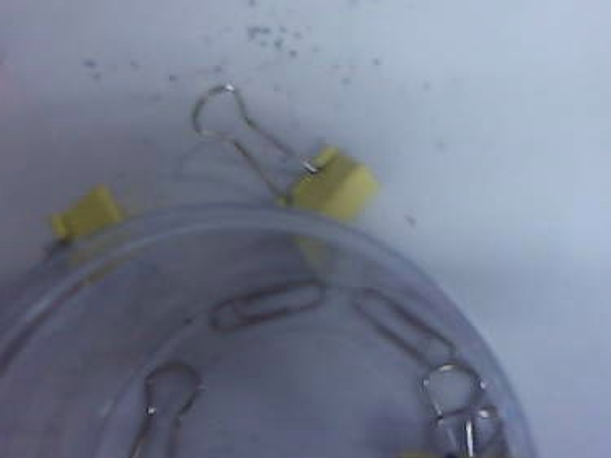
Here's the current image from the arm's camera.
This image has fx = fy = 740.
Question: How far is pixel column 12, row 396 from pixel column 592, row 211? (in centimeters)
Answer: Close to 15 cm.

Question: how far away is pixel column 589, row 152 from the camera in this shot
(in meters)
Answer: Close to 0.18 m.

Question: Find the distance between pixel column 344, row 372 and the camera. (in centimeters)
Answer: Estimated at 18 cm.

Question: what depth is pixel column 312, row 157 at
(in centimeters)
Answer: Its depth is about 19 cm.

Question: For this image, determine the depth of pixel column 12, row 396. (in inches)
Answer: The depth is 8 in.

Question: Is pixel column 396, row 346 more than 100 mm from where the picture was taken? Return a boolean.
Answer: True

